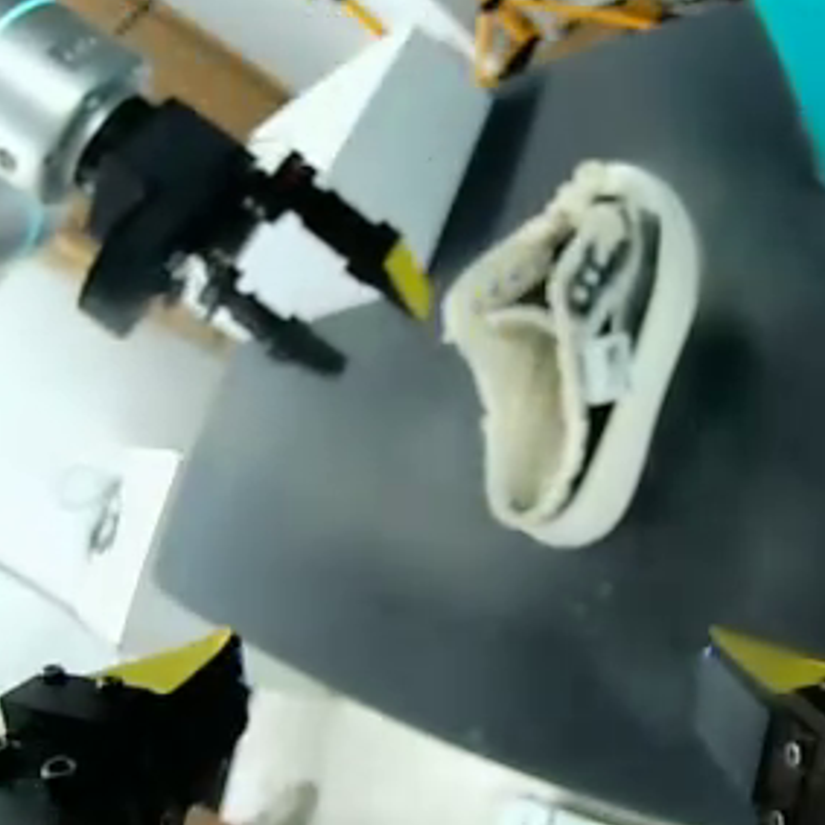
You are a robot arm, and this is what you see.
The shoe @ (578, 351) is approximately 0.141 meters in width.
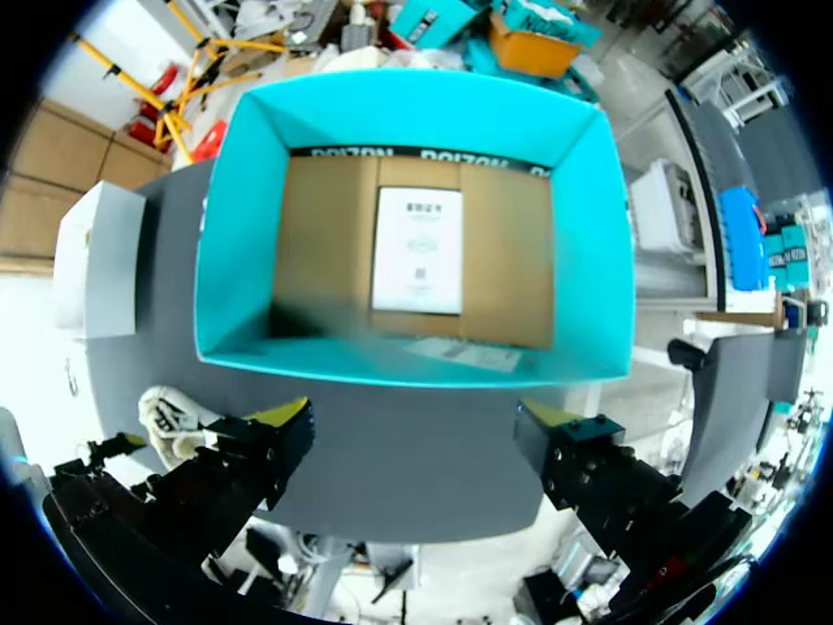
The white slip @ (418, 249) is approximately 0.112 meters in width.
